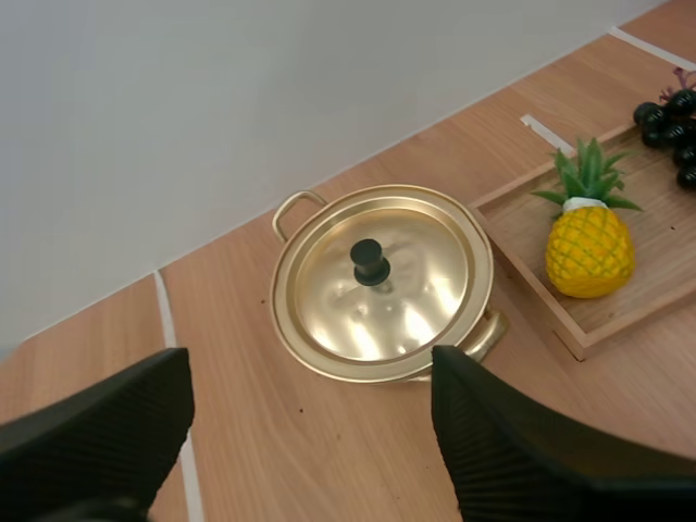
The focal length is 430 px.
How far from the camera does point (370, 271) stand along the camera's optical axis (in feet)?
0.98

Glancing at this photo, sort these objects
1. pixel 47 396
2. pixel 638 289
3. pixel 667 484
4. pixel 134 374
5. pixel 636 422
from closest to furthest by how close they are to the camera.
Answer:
pixel 667 484
pixel 134 374
pixel 636 422
pixel 638 289
pixel 47 396

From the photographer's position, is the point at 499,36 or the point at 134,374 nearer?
the point at 134,374

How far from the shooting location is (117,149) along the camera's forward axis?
1.258 feet

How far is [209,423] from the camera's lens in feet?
1.21

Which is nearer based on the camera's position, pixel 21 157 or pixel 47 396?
pixel 21 157

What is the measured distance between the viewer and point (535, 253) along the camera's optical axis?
1.186 ft

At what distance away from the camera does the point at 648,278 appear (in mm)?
323

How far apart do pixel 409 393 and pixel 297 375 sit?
0.328 feet

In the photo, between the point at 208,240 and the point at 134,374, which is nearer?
the point at 134,374

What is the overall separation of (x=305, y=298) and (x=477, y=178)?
0.23 meters

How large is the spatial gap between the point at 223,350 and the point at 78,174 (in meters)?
0.21

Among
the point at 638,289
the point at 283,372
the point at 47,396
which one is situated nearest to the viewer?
the point at 638,289

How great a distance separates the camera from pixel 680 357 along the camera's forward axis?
295mm

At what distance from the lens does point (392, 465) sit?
1.014 feet

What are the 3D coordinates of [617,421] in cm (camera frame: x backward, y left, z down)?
(-28.4, -17.8, 11.3)

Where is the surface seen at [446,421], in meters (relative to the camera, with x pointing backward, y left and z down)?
(-0.100, -0.022, 0.039)

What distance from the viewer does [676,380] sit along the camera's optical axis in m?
0.29

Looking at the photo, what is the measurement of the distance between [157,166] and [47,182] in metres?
0.09

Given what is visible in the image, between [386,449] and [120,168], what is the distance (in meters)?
0.34

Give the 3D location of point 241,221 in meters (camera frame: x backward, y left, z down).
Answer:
(-0.498, 0.131, -0.040)

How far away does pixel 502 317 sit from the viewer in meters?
0.25
